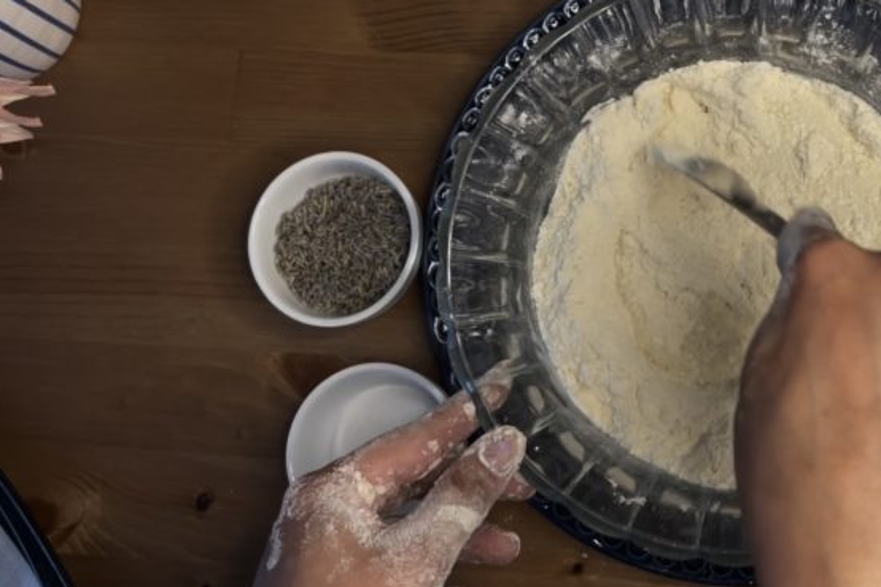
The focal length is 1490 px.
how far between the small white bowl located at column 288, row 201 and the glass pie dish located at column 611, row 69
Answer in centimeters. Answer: ~15.3 centimetres
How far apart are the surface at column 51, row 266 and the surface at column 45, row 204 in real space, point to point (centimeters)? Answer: ~3.0 centimetres
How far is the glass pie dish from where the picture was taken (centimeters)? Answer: ~64.6 centimetres
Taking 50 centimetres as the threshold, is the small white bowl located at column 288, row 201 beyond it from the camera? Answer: Yes
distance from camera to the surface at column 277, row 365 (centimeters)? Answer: ~66.4 centimetres
